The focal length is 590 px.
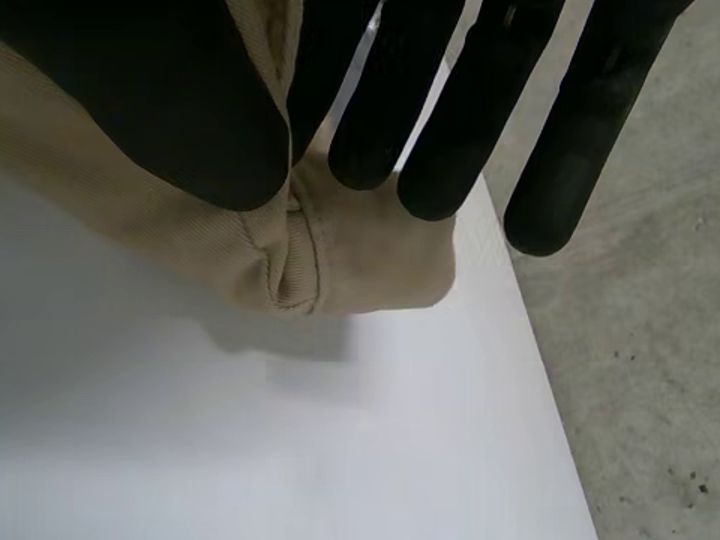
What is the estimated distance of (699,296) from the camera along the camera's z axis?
440mm

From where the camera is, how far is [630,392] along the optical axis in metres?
0.450

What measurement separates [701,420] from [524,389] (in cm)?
13.3

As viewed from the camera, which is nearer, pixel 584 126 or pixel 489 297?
pixel 584 126

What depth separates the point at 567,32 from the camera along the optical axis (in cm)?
54.8

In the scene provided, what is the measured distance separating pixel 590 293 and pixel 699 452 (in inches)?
5.39

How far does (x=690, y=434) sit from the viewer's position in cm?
42.0

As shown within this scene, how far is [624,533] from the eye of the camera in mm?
425

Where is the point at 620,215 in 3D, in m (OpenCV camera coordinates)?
(0.216, -0.046, 0.489)

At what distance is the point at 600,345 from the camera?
47.1 centimetres

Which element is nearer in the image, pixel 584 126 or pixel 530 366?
pixel 584 126

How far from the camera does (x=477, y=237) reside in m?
0.452

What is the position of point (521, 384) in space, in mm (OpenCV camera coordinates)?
(107, 76, 398)

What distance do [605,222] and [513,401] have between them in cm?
20.6

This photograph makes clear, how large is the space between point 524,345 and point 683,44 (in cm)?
29.5

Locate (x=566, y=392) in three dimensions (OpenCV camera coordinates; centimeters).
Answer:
(16.3, 9.6, 47.5)

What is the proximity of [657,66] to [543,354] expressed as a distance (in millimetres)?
267

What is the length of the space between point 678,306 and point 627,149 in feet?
0.466

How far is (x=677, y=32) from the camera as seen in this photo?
496 mm

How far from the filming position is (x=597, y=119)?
11.6cm
